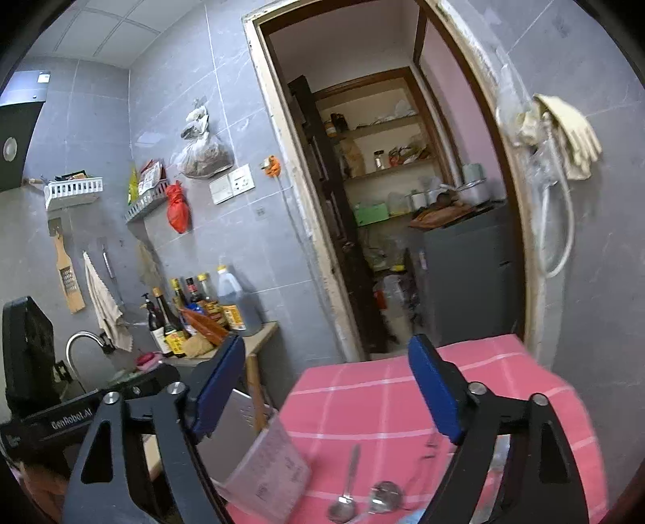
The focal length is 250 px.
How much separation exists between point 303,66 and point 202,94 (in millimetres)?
1418

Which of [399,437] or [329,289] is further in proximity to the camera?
[329,289]

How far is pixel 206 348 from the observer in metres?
0.75

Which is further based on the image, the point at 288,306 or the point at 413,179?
the point at 413,179

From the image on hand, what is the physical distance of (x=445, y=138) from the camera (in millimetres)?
1503

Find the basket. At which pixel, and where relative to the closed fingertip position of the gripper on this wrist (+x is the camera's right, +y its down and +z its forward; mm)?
(270, 472), offset (-59, 179, 70)

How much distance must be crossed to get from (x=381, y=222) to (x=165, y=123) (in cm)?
166.1

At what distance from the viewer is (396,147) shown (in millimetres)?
1797

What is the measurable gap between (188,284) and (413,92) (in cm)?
201.6

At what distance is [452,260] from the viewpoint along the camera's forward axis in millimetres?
1019

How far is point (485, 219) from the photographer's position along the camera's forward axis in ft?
3.09

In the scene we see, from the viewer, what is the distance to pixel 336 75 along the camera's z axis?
1.58m

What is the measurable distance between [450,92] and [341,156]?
3.325 ft

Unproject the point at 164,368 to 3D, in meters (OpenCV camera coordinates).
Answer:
(-0.122, 0.073, 0.150)

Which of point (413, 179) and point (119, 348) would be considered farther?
point (413, 179)

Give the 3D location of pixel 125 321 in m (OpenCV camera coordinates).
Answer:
(-0.785, 0.194, 0.736)

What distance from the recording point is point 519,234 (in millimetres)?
662

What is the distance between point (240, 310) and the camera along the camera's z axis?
30.62 inches
